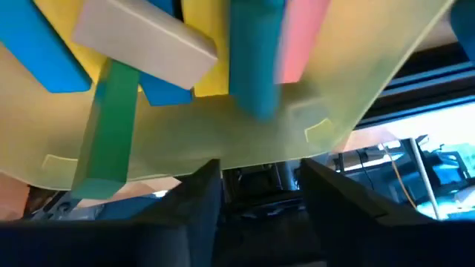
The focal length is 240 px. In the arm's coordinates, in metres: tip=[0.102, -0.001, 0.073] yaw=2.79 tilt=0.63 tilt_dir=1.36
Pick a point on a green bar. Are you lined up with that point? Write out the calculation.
Green bar: pixel (111, 127)
Spot straight below the gripper: (244, 82)
Offset right in the picture ≈ -0.063 m
Offset up in the picture ≈ 0.015 m (measured in the arm's xy plane; from this camera angle, the point appears below the landing spot)
Picture right, in the arm's axes = (cos(yaw), sin(yaw)) = (cos(2.79), sin(2.79)) = (-0.939, 0.344)
Picture up, in the arm's axes = (-sin(yaw), cos(yaw)) = (-0.344, -0.939)
Move = offset right × picture right + offset up × picture up = -0.063 × (-0.939, 0.344) + 0.015 × (-0.344, -0.939) = (0.054, -0.036) m
New position = tip + move = (0.102, -0.001) + (0.054, -0.036) = (0.156, -0.037) m
Distance to move = √(0.054² + (-0.036)²) = 0.065 m
Lined up (within 0.02 m)? 0.065 ≥ 0.02, so no
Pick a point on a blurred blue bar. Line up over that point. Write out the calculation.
Blurred blue bar: pixel (255, 55)
Spot straight below the gripper: (244, 82)
Offset right in the picture ≈ 0.005 m
Offset up in the picture ≈ 0.021 m
Picture right, in the arm's axes = (cos(yaw), sin(yaw)) = (cos(2.79), sin(2.79)) = (-0.939, 0.344)
Picture up, in the arm's axes = (-sin(yaw), cos(yaw)) = (-0.344, -0.939)
Move = offset right × picture right + offset up × picture up = 0.005 × (-0.939, 0.344) + 0.021 × (-0.344, -0.939) = (-0.012, -0.018) m
New position = tip + move = (0.102, -0.001) + (-0.012, -0.018) = (0.090, -0.019) m
Distance to move = √((-0.012)² + (-0.018)²) = 0.022 m
Lined up before the move (within 0.02 m)? 0.022 ≥ 0.02, so no
